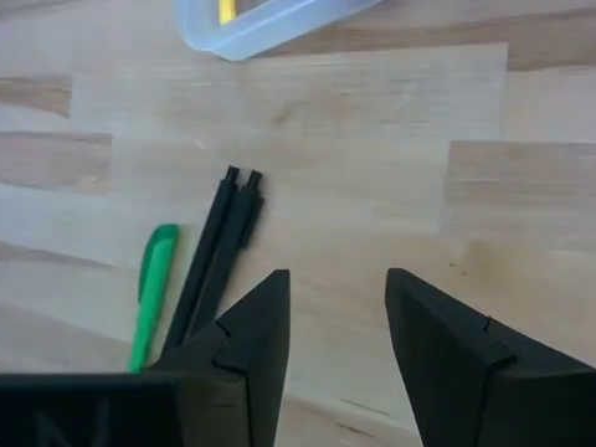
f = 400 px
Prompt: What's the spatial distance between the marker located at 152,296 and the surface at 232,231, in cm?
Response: 6.6

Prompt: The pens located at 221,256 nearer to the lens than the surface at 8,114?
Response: Yep

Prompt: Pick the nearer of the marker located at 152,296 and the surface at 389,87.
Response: surface at 389,87

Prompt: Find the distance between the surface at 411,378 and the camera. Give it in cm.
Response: 8.9

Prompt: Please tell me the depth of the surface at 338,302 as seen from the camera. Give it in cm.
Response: 20.2

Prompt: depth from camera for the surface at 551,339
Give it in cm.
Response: 16.2

